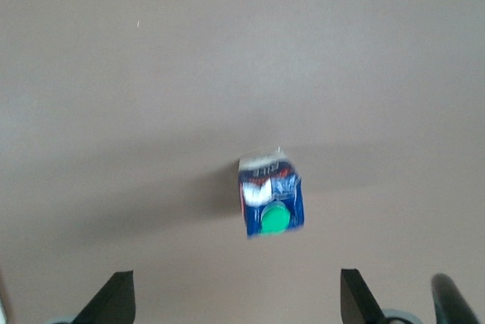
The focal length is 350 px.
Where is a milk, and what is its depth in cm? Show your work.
Pixel: (272, 196)
Edges: (240, 198), (301, 187)
Apparent size = sqrt((301 - 240)**2 + (198 - 187)**2) = 62 px
Physical size ~ 7.0 cm
Distance = focal length * physical size / apparent size = 350 * 7.0 / 62 = 39.5 cm
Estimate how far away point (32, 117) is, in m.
0.544
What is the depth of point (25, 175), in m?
0.556
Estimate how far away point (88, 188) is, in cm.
56.6
